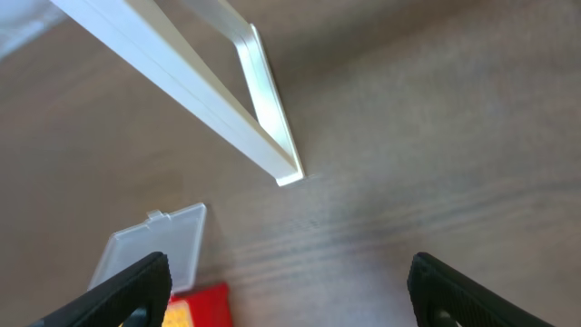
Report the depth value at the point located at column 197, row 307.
About 24.3 centimetres.
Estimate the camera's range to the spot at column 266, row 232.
About 28.4 centimetres.
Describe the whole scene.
A brownish surface fills most of the view, with a white angular frame or stand reaching down from the top left. Near the lower left are a translucent plastic piece and something red and yellow, partly hidden by a dark gripper finger. A second dark finger shows at the bottom right, and the picture is somewhat blurry.
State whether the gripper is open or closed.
The gripper is open, with a wide gap between its two dark fingers.
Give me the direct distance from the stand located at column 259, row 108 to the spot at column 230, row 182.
About 8.0 centimetres.
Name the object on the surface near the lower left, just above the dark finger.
A translucent plastic lid or container
